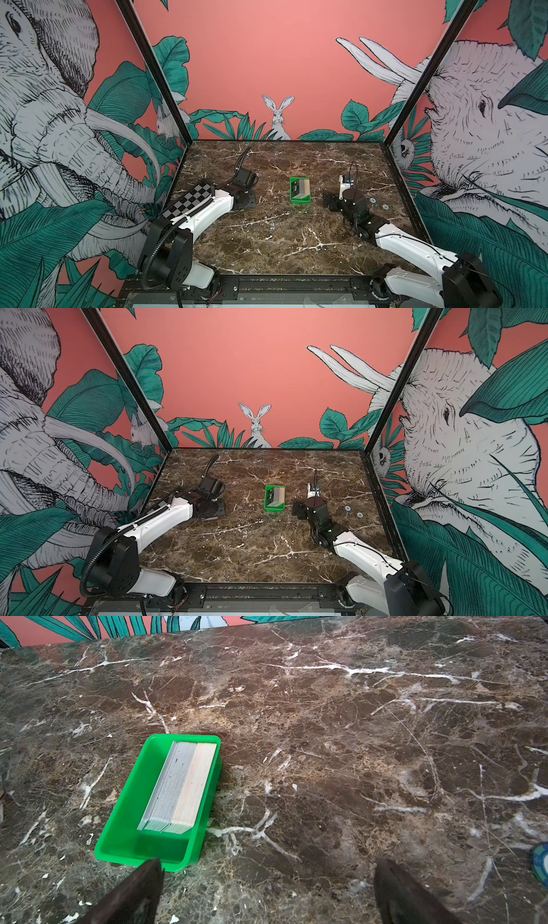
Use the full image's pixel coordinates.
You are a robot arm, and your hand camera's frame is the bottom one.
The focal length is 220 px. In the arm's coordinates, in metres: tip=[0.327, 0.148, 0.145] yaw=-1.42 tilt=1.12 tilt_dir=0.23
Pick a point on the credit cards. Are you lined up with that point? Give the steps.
Credit cards: pixel (181, 788)
Spot straight below the gripper: (288, 898)
Gap right in the picture ~ -0.097 m
Gap up in the picture ~ 0.087 m
Picture right, in the arm's axes = (cos(yaw), sin(yaw)) = (cos(-1.42), sin(-1.42)) = (0.150, -0.989)
Picture up, in the arm's axes = (-sin(yaw), cos(yaw)) = (0.989, 0.150)
Move = gap right * picture right + gap up * picture up = -0.097 * (0.150, -0.989) + 0.087 * (0.989, 0.150) = (0.071, 0.109) m
Goal = tip + move = (0.327, 0.148) + (0.071, 0.109) = (0.398, 0.257) m
Distance to move = sqrt(0.071**2 + 0.109**2) = 0.130 m
Lined up (within 0.02 m)? 0.130 >= 0.02, so no
